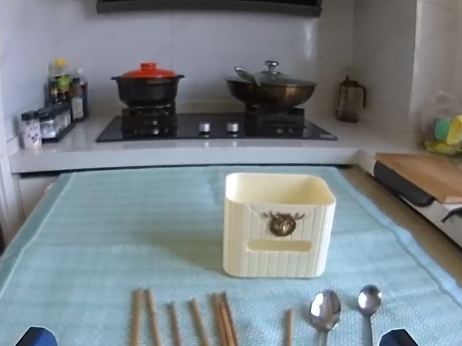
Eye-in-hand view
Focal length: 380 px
<question>hey, in this photo is the wooden board seen at (x=430, y=172) on the left or right side of the cream utensil holder seen at (x=278, y=216)?
A: left
B: right</question>
<answer>B</answer>
<question>Camera-relative depth: does the cream utensil holder seen at (x=278, y=216) move closer or farther to get to the wooden board seen at (x=430, y=172)?
A: closer
B: farther</question>
<answer>B</answer>
<question>Is a gripper opening of 40 cm too small to fit around the cream utensil holder seen at (x=278, y=216)?
A: No
B: Yes</question>
<answer>A</answer>
